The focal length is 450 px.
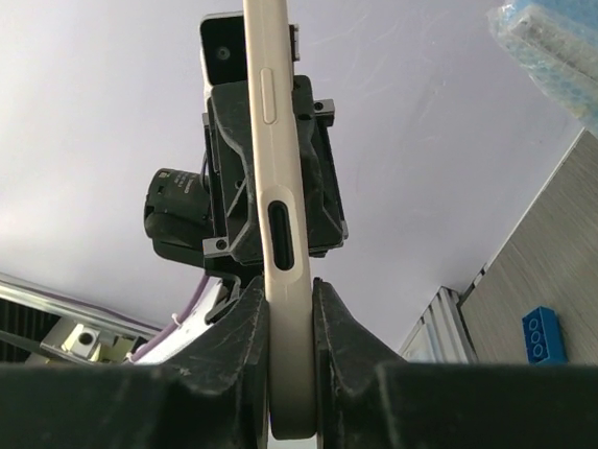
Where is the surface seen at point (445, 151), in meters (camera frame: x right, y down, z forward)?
(0.215, -0.107, 0.665)

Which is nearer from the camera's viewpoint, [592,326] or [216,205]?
[216,205]

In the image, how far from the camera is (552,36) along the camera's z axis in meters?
0.360

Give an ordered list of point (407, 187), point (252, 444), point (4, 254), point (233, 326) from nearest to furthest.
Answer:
point (252, 444)
point (233, 326)
point (407, 187)
point (4, 254)

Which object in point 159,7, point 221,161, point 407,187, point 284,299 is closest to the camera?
point 284,299

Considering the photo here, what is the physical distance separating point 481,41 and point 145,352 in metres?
0.560

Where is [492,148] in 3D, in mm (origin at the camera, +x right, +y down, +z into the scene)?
(282, -110, 657)

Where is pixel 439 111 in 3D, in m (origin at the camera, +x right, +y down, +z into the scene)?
(0.199, -0.159, 0.638)

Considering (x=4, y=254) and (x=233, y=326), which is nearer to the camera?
(x=233, y=326)

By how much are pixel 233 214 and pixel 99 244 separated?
0.640 metres

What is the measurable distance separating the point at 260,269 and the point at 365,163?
0.397 meters

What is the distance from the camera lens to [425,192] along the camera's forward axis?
0.700 meters

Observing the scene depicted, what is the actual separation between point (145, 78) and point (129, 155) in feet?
0.403

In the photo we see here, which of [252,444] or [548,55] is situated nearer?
[252,444]

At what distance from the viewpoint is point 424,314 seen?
2.666 ft

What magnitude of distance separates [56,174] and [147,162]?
0.157m

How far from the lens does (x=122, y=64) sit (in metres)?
0.634

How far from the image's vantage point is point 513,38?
1.217 ft

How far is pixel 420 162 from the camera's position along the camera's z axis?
0.676 m

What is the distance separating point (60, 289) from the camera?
33.30 inches

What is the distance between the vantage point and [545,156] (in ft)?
2.150

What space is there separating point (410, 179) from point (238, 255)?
0.515 metres

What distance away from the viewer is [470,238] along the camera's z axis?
2.410 ft
